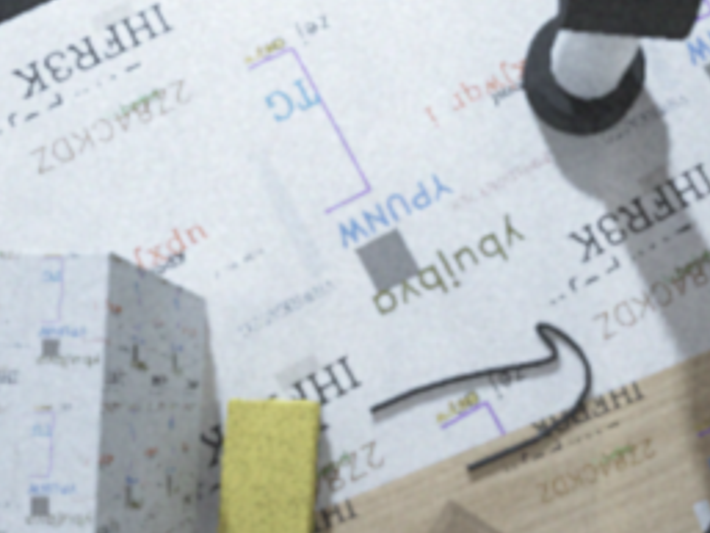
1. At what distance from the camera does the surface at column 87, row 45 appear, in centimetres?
That's 66.4 centimetres.
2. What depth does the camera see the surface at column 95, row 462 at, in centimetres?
Roughly 42.9 centimetres from the viewpoint.
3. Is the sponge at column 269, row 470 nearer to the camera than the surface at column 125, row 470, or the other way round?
The surface at column 125, row 470 is closer.
